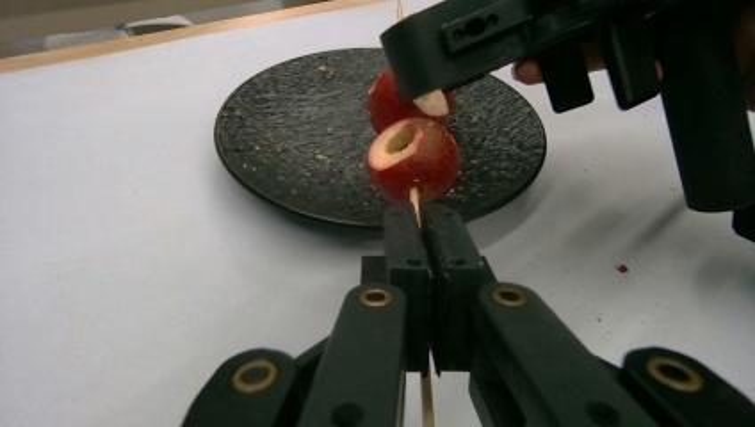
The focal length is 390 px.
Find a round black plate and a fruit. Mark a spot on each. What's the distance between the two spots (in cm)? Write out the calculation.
Round black plate: pixel (294, 134), depth ≈ 25.0 cm
Fruit: pixel (412, 155), depth ≈ 12.8 cm
Offset in the image plane ≈ 7.3 cm
Depth offset = 25.0 - 12.8 = 12.2 cm
Distance = √(offset in the image plane² + depth offset²) = √(7.3² + 12.2²) = 14.2 cm
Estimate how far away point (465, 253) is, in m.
0.083
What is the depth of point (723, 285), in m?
0.191
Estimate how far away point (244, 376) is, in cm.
5.7
